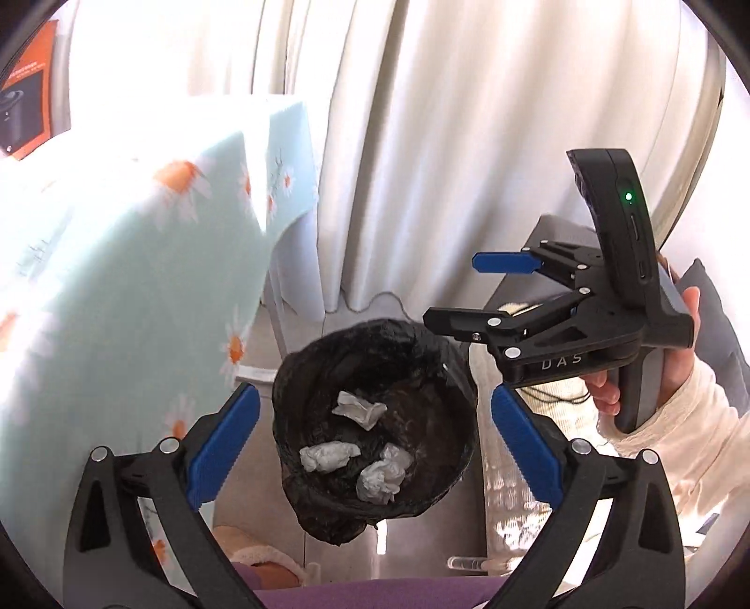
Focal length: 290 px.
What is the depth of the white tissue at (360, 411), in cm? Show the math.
Real size ≈ 7.0 cm
Opposite edges: (337, 402), (379, 418)
Size in the image = √((379 - 337)² + (418 - 402)²) = 45 px
Depth = focal length · real size / size in the image = 290 · 7.0 / 45 = 45.1 cm
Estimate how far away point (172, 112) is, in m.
0.20
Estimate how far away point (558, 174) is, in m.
0.62
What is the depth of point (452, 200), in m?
0.74
